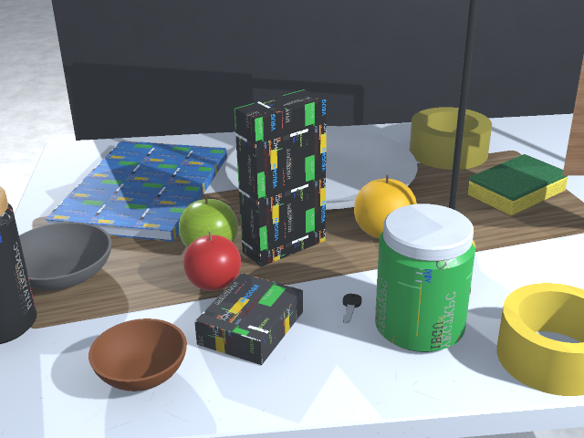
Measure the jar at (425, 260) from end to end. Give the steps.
Physical span ~ 13.7 cm
Edges: (421, 351), (429, 205)
Apparent span = sqrt((429 - 421)**2 + (351 - 205)**2) = 146 px
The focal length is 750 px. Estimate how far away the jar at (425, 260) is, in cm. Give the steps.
Distance = focal length * physical span / apparent span = 750 * 13.7 / 146 = 70.4 cm
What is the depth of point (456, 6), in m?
1.364
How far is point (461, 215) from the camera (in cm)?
69.1
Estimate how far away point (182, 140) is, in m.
1.138
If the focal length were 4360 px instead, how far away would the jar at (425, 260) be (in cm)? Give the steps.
Distance = focal length * physical span / apparent span = 4360 * 13.7 / 146 = 409.1 cm
